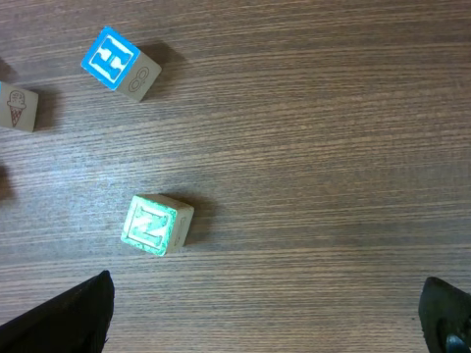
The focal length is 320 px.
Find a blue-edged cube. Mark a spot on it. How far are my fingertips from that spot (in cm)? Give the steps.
Where the fingertips would meet: pixel (266, 292), depth ≈ 9.5 cm
Blue-edged cube: pixel (116, 62), depth ≈ 19.1 cm
Ahead = object depth − fingertip depth = 19.1 − 9.5 = 9.6 cm
Right of the fingertips ≈ -9.1 cm
Down from the fingertips ≈ -10.3 cm
Total distance = √(ahead² + right² + down²) = √(9.6² + (-9.1)² + (-10.3)²) = 16.8 cm
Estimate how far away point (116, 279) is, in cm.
22.2
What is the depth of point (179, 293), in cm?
21.6
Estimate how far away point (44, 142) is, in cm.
23.1
